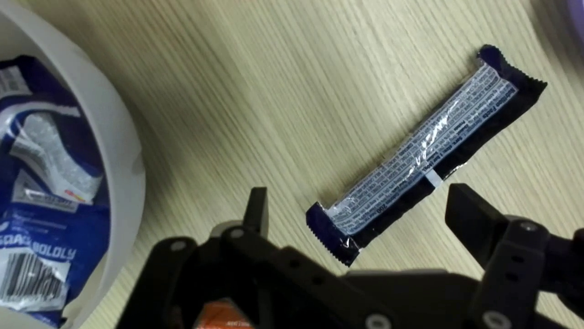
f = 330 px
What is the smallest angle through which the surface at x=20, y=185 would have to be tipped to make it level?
23 deg.
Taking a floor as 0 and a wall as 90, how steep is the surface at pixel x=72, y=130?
67 deg.
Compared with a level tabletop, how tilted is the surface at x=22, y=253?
11 deg.
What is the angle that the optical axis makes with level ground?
77 deg.
